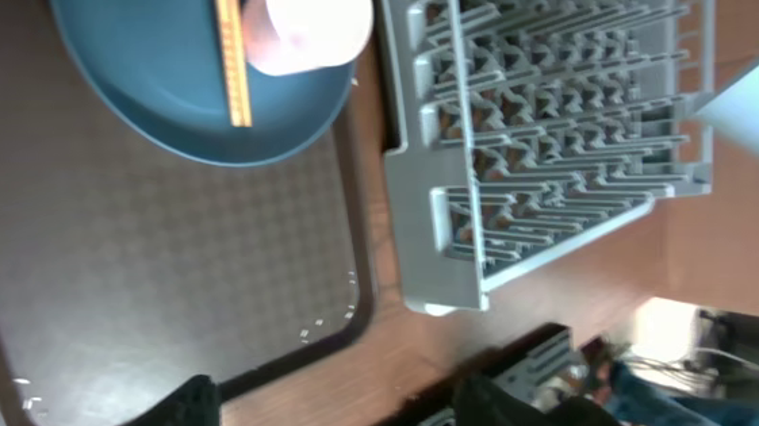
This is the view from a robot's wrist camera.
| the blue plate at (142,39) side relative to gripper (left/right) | left |
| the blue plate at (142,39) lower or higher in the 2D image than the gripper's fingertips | higher |
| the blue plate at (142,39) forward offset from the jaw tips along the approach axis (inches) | 10.2 |
